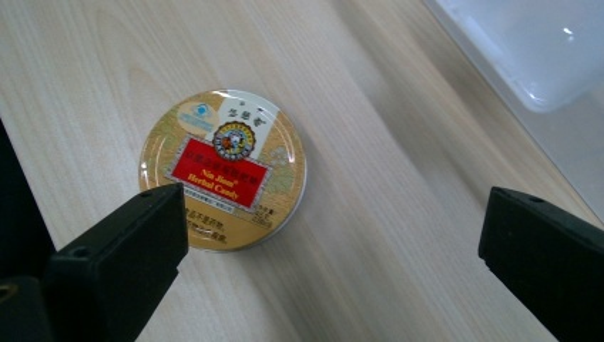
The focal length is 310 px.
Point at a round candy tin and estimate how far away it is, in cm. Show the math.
Location: (222, 146)
Opposite edges: (174, 107), (278, 227)
Size in the image = √((278 − 174)² + (227 − 107)²) = 159 px
Physical size ≈ 6.9 cm
Depth = focal length × physical size ÷ size in the image = 310 × 6.9 ÷ 159 = 13.5 cm
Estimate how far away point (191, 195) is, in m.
0.127
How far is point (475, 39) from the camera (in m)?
0.110
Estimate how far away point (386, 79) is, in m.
0.165
